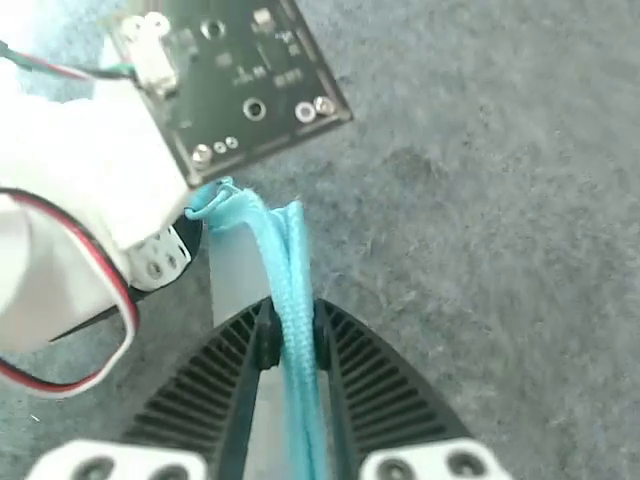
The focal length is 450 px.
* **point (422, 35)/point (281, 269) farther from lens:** Point (422, 35)
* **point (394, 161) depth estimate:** 25.3 centimeters
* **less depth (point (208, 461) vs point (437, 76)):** Point (208, 461)
